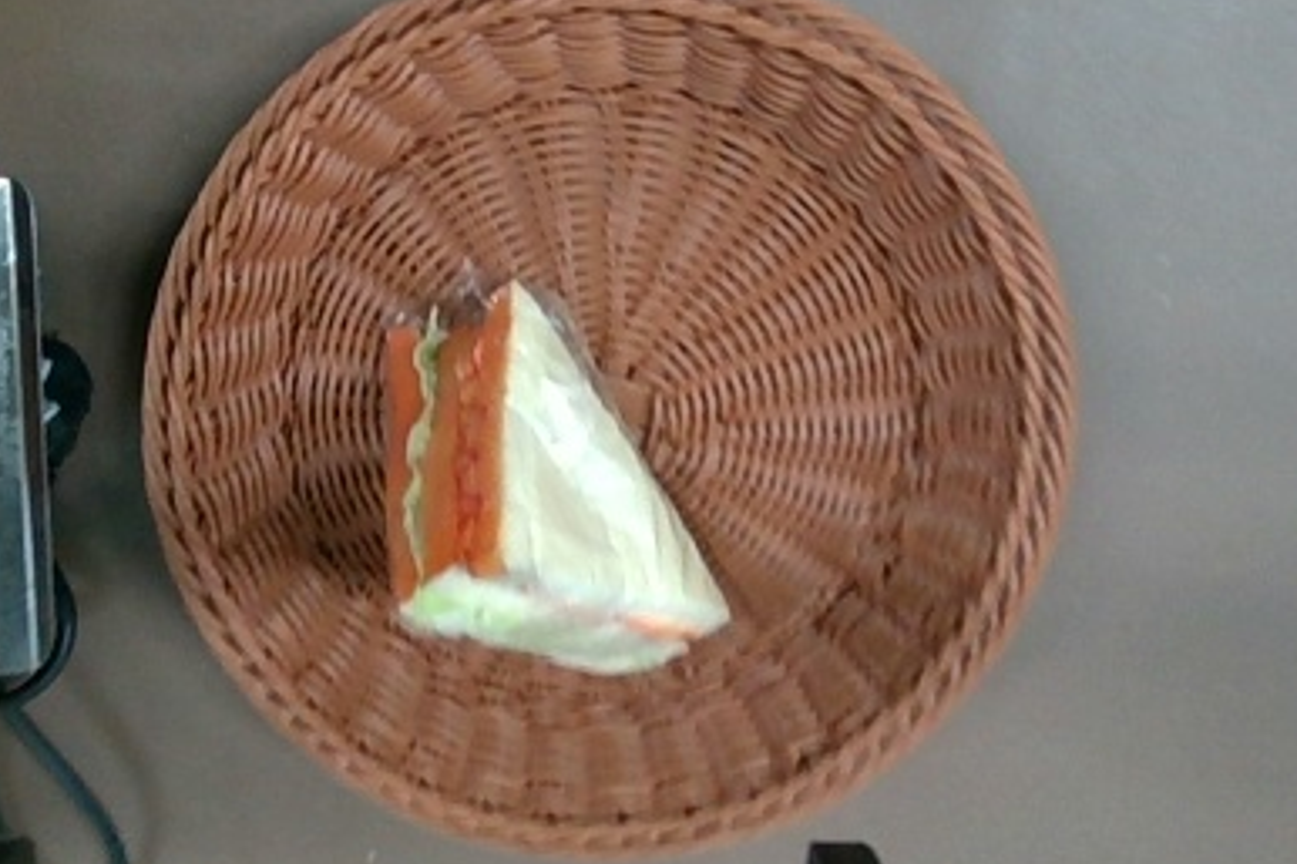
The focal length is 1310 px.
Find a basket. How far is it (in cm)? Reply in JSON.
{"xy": [858, 290], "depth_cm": 43.6}
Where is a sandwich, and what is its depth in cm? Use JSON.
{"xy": [539, 499], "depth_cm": 36.2}
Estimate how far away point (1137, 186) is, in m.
0.44
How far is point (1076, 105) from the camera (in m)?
0.43
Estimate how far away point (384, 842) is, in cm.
50.9
